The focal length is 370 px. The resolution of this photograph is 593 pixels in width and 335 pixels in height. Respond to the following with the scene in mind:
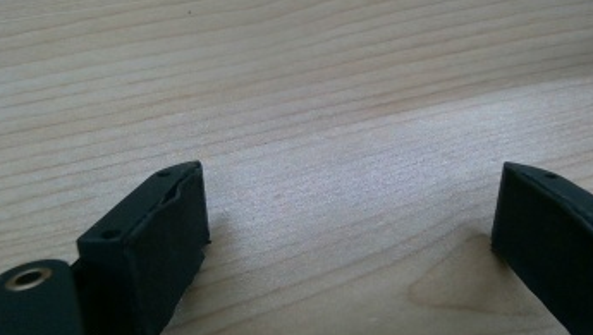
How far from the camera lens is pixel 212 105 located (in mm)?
126

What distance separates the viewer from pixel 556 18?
0.461 feet

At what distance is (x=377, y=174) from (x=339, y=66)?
44 mm

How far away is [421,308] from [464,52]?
0.305 feet

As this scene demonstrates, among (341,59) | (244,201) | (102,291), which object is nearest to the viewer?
(102,291)

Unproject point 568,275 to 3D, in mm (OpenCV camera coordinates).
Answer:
(51, 20, 68)

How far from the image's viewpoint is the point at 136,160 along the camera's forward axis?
0.12 meters

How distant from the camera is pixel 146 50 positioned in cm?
13.8

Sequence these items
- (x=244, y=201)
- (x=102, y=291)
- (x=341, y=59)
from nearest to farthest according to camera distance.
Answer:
(x=102, y=291), (x=244, y=201), (x=341, y=59)

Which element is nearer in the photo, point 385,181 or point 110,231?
point 110,231

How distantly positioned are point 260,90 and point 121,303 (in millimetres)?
83

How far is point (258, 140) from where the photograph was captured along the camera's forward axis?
119 millimetres

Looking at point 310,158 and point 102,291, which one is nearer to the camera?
point 102,291

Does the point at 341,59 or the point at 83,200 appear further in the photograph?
the point at 341,59

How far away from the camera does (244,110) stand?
0.12 meters

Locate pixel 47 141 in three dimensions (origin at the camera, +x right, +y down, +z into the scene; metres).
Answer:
(-0.079, -0.008, 0.121)

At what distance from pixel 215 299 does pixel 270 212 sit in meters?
0.03

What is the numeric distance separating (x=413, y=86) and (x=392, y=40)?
0.02 meters

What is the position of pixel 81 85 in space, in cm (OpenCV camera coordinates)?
(-7.4, -2.9, 13.2)

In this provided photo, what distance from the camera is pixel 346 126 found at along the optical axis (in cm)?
12.0

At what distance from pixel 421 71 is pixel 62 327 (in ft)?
0.40

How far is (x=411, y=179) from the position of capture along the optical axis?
111mm

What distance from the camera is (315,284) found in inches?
3.86
